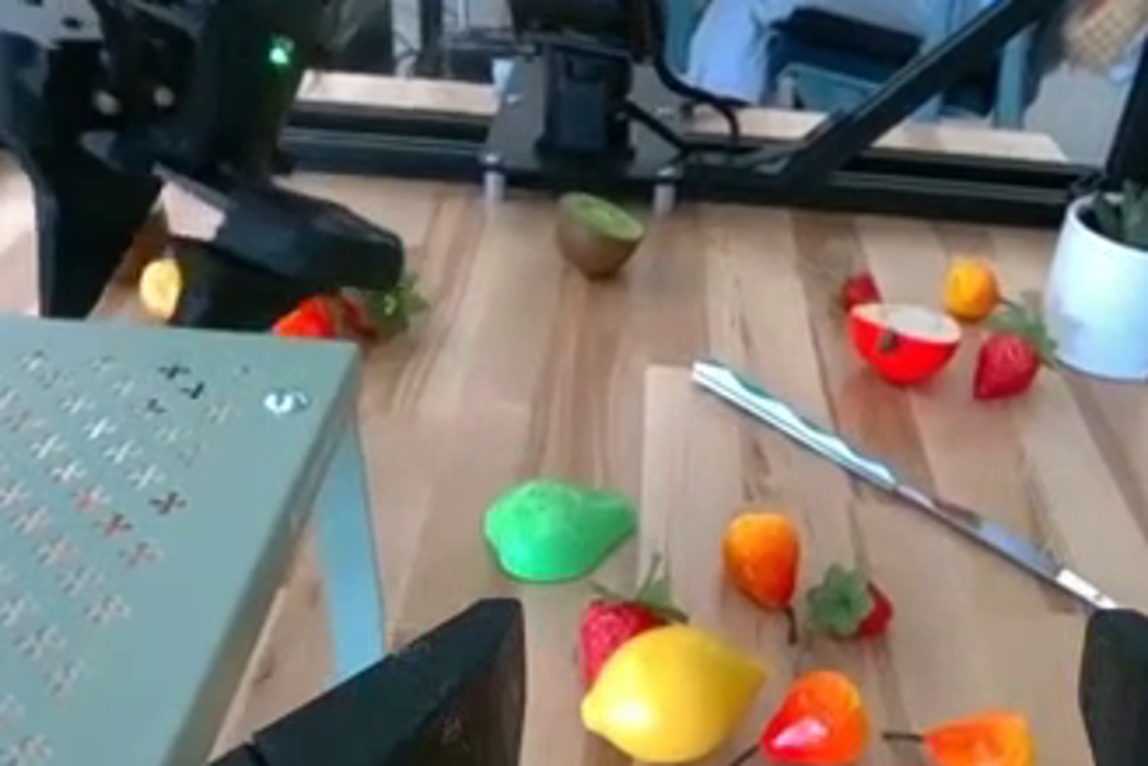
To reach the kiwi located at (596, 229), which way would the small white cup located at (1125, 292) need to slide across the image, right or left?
Left
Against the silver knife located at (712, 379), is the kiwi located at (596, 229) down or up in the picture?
Up
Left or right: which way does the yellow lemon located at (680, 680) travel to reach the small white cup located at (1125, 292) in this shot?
Right
